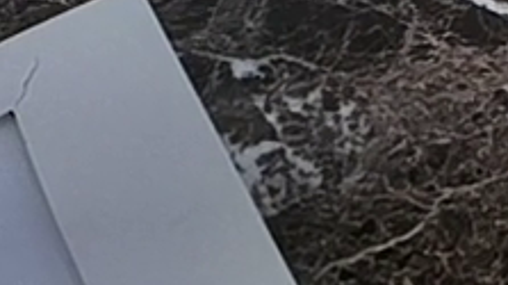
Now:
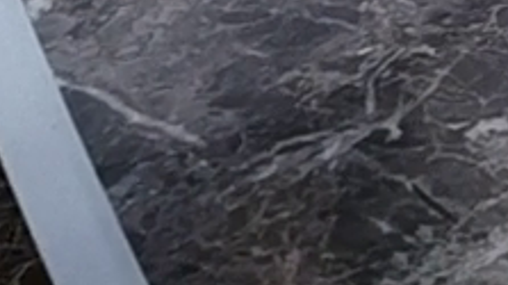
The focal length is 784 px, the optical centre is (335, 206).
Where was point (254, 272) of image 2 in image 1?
out of view
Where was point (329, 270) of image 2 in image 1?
out of view
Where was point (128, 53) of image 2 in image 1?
out of view
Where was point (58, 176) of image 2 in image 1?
out of view
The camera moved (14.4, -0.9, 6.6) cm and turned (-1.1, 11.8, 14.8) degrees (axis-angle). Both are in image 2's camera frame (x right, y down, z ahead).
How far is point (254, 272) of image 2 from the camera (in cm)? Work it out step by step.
Same point in image 1: out of view, so can't triangulate
Depth by eye ≈ 20.0 cm
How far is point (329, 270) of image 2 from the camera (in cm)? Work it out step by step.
Same point in image 1: out of view, so can't triangulate
Depth by eye ≈ 20.6 cm
